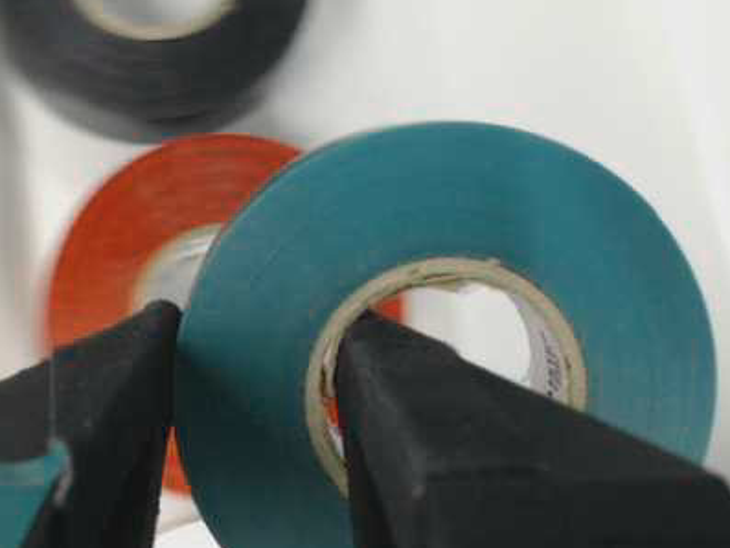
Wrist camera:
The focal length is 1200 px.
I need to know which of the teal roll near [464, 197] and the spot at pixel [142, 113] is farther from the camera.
The spot at pixel [142, 113], I'd say.
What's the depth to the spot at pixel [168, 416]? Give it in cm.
14.6 centimetres, roughly.
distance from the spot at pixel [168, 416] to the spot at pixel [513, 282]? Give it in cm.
Estimated: 4.9 centimetres.
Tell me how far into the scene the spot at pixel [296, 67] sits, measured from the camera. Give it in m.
0.272 metres, roughly.
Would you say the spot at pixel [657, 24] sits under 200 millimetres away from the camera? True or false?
False.
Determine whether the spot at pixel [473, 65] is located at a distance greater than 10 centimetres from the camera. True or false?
True.
